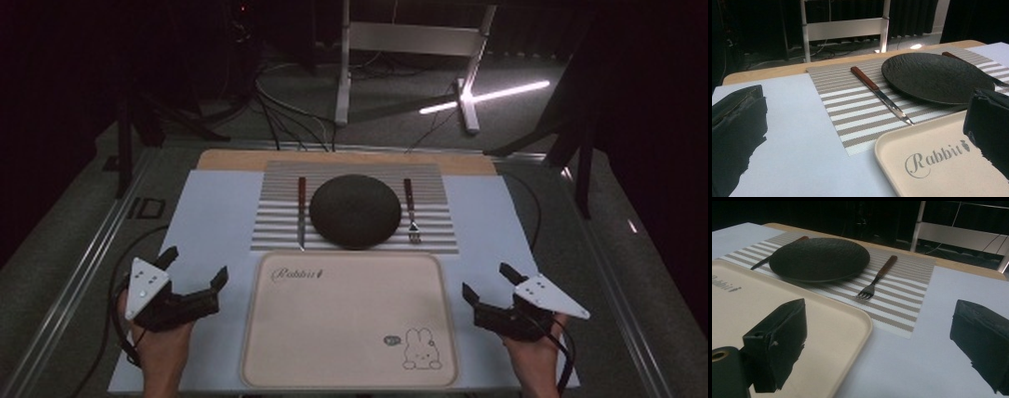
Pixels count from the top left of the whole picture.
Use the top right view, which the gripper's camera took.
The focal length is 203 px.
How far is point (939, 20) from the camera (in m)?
2.764
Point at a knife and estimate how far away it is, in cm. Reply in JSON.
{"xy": [879, 94], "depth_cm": 37.1}
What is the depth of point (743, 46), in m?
1.875
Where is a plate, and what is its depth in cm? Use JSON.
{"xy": [937, 76], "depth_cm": 41.9}
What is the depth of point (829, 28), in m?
1.787
